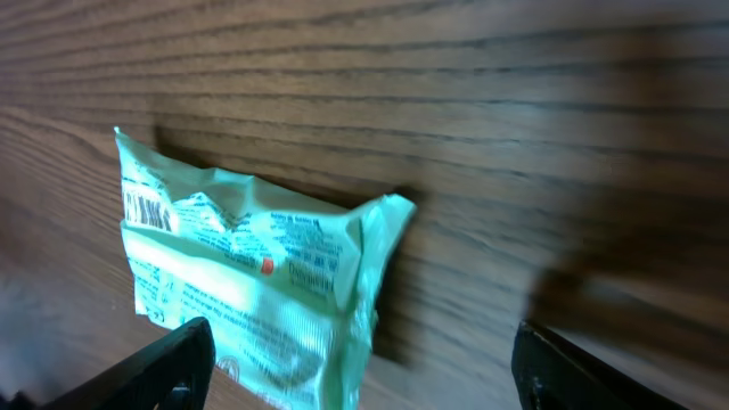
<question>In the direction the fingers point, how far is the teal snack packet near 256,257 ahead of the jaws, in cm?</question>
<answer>approx. 2.5 cm</answer>
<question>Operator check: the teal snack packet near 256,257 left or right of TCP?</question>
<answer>left</answer>
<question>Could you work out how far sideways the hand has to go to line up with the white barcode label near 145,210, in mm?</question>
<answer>left by 82 mm</answer>
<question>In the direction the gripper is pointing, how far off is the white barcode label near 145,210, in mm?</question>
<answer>approx. 53 mm</answer>
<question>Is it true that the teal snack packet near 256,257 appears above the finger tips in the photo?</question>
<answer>yes</answer>
